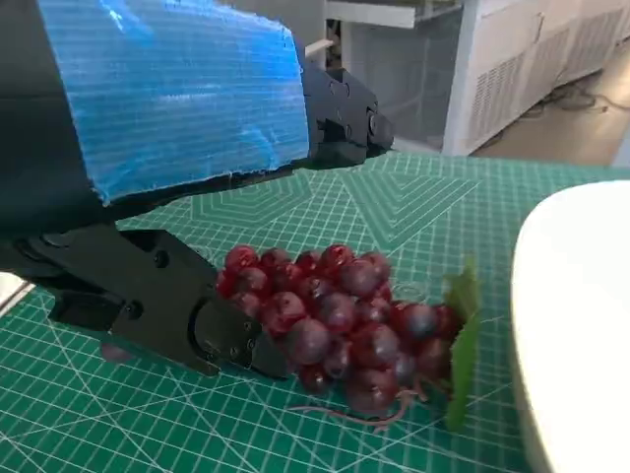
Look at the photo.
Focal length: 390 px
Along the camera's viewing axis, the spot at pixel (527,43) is 177.9 cm out.
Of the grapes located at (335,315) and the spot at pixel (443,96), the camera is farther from the spot at pixel (443,96).
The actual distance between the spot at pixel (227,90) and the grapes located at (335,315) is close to 11.7 cm.
